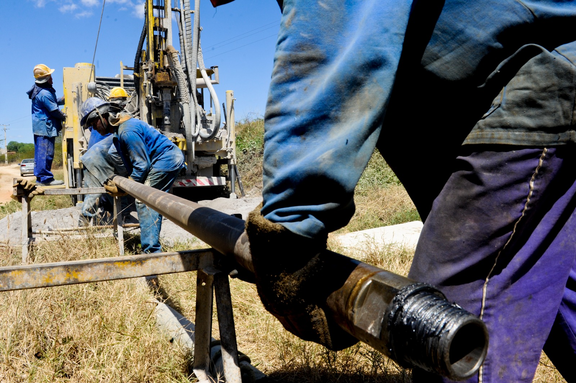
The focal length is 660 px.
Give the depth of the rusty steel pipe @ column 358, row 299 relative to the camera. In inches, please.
86.7 in

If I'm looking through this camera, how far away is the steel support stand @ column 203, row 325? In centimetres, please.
320.5 cm

